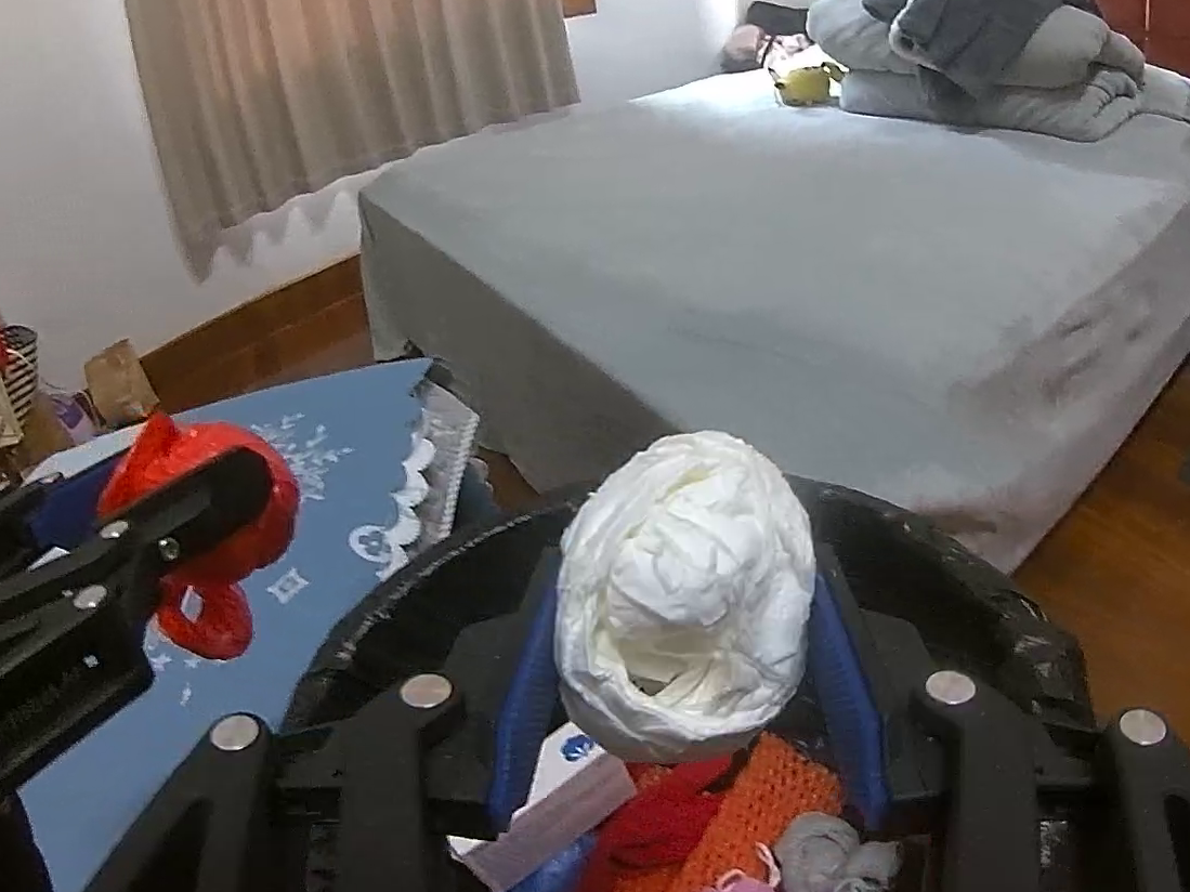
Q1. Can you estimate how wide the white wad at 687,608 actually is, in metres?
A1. approx. 0.041 m

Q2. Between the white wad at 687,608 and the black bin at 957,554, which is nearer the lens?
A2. the white wad

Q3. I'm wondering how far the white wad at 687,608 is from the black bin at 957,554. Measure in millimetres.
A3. approx. 231 mm

